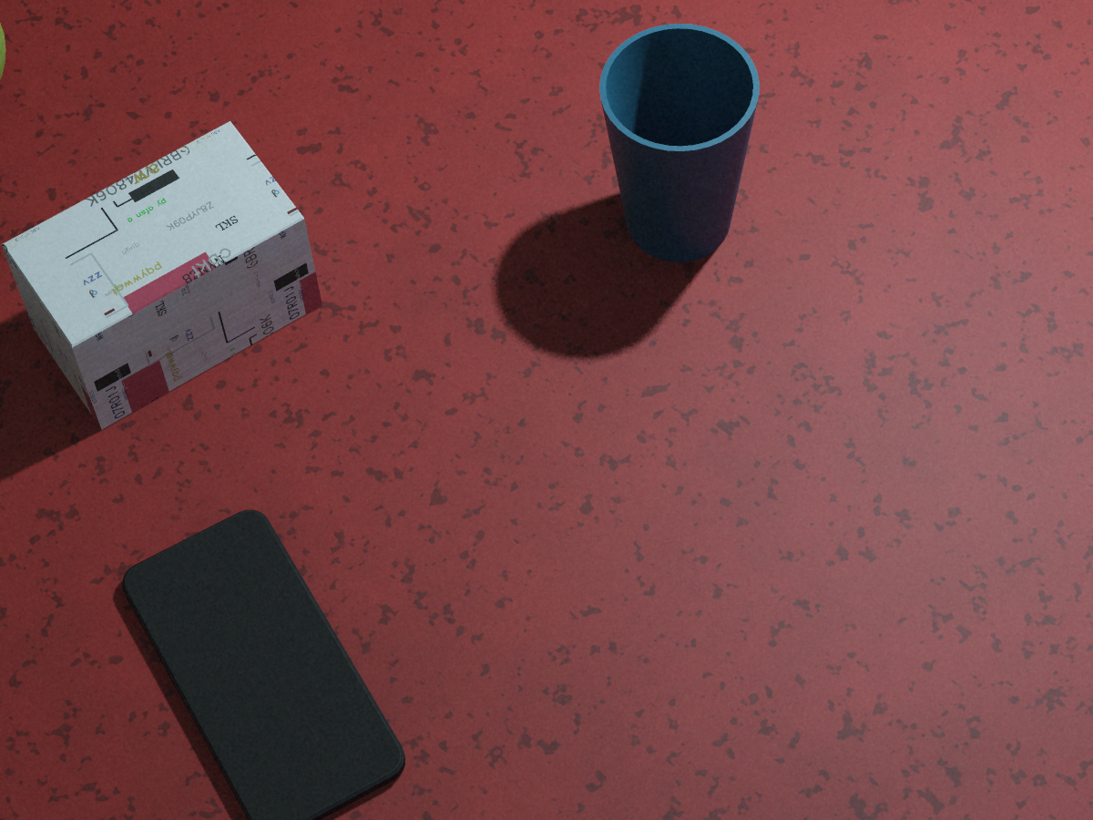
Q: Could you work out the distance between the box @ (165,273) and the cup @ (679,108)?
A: 0.9 feet
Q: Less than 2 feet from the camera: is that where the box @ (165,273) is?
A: no
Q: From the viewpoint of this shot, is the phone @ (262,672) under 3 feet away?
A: no
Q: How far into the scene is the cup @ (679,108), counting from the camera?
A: 4.3 feet
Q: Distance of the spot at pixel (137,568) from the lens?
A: 4.1 feet
